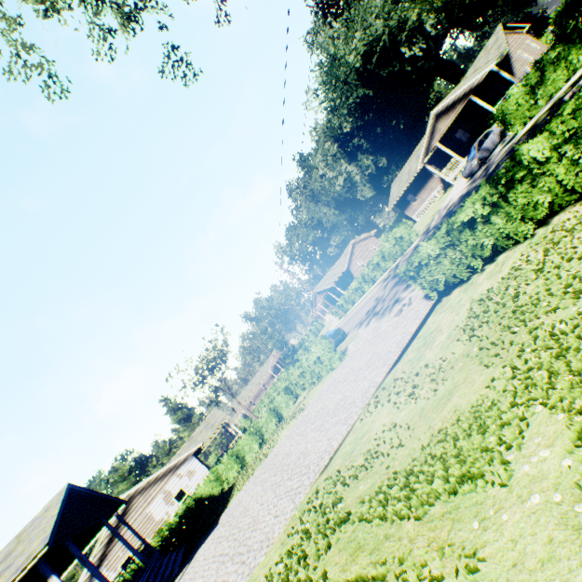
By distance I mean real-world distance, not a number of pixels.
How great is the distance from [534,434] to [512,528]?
108 cm

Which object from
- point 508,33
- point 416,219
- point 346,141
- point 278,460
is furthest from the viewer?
point 346,141

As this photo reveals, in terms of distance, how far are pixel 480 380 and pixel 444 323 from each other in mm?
4368

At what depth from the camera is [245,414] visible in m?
76.1

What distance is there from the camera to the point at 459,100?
95.0 feet

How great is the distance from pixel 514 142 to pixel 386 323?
1449 centimetres

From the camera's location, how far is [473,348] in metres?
6.29

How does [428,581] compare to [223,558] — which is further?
[223,558]

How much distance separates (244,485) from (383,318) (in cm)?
1208

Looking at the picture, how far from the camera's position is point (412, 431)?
5.50 metres

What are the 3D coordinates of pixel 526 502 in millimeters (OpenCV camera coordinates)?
(2115, 1899, 2685)

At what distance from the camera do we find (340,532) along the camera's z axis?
4.29 m

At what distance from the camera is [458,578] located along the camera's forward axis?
265cm

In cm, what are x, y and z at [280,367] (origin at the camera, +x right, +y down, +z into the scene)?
(-255, 1933, 7512)

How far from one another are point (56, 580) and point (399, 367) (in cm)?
1306

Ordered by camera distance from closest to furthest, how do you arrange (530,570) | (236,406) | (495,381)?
(530,570), (495,381), (236,406)

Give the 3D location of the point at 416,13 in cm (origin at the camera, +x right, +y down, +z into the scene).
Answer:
(1645, -3623, 3915)

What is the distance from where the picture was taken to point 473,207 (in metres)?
8.51

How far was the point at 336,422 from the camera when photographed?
9993mm

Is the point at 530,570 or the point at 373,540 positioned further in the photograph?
the point at 373,540

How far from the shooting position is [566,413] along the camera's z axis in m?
3.19

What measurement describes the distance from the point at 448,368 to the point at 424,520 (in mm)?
3696

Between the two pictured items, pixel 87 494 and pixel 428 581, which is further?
pixel 87 494
